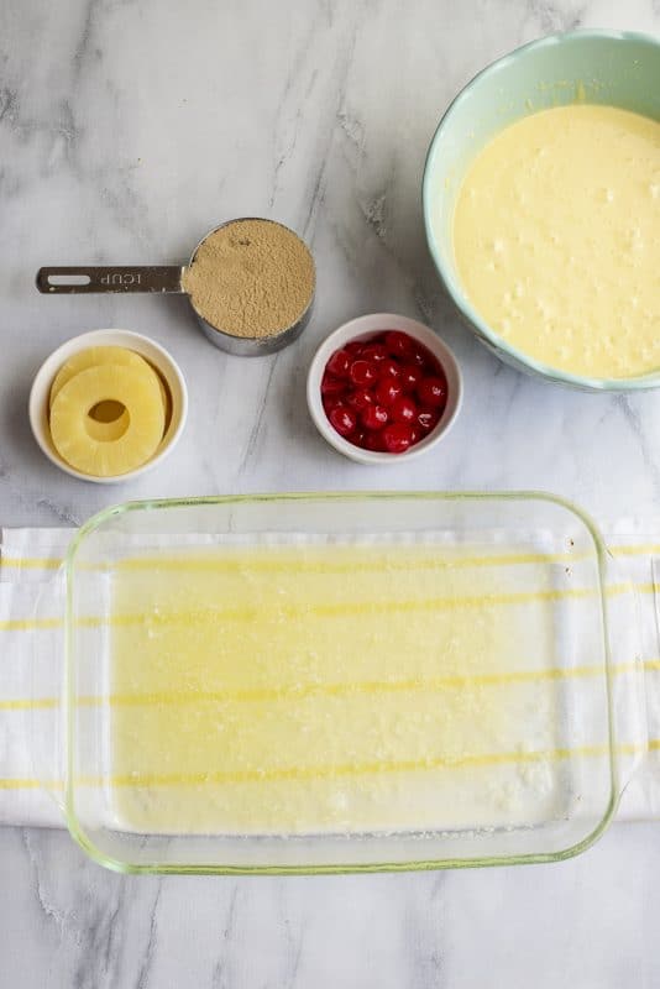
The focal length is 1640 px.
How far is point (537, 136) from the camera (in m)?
1.099
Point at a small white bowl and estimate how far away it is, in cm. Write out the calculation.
Location: (109, 341)
Edges: (29, 409), (184, 383)
Apparent size = sqrt((184 - 29)**2 + (409 - 383)**2) = 157 px
Real size ~ 10.4 cm
Depth = focal length * real size / apparent size = 1640 * 10.4 / 157 = 108.6 cm
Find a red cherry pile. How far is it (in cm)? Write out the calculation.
Location: (383, 392)
Edges: (321, 392), (446, 391)
Apparent size = sqrt((446 - 321)**2 + (392 - 391)**2) = 125 px
Real size ~ 8.2 cm
Depth = focal length * real size / apparent size = 1640 * 8.2 / 125 = 107.6 cm
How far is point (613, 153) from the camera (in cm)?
109.3
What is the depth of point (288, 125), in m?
1.143
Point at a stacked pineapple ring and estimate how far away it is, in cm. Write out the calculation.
Location: (108, 411)
Edges: (104, 476), (110, 346)
Apparent size = sqrt((110 - 104)**2 + (476 - 346)**2) = 130 px
Real size ~ 8.5 cm
Depth = focal length * real size / apparent size = 1640 * 8.5 / 130 = 107.2 cm
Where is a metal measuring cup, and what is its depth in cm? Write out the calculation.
Location: (172, 286)
Edges: (41, 268), (305, 323)
Apparent size = sqrt((305 - 41)**2 + (323 - 268)**2) = 270 px
Real size ~ 18.0 cm
Depth = focal length * real size / apparent size = 1640 * 18.0 / 270 = 109.3 cm
